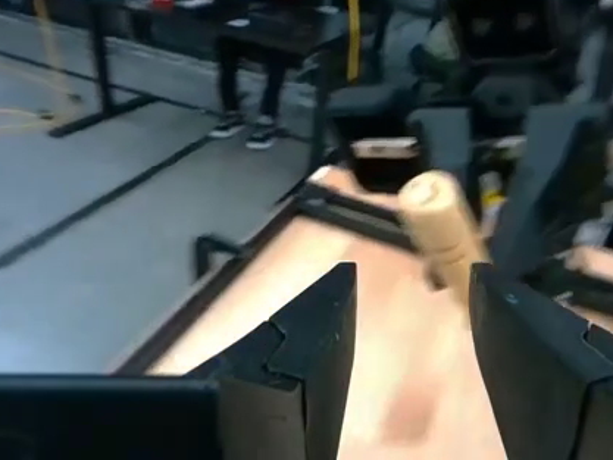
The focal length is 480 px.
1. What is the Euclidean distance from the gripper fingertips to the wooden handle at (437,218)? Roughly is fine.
~0.03 m.
